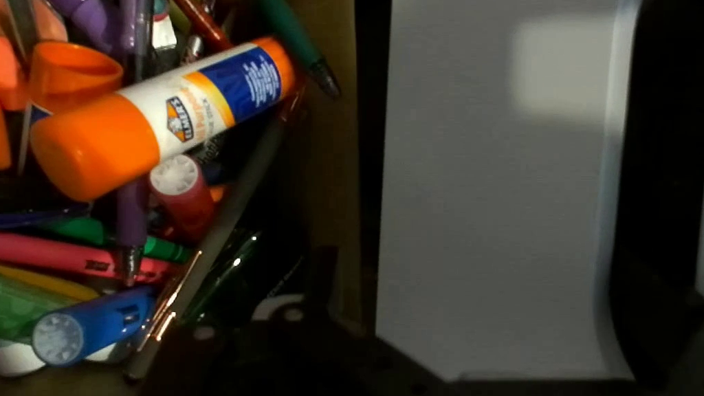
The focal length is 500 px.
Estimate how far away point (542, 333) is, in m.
0.157
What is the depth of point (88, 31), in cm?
18.5
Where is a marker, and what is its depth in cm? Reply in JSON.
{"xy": [12, 248], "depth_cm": 16.7}
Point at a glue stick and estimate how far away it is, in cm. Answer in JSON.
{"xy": [100, 143], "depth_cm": 15.1}
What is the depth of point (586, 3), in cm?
14.5
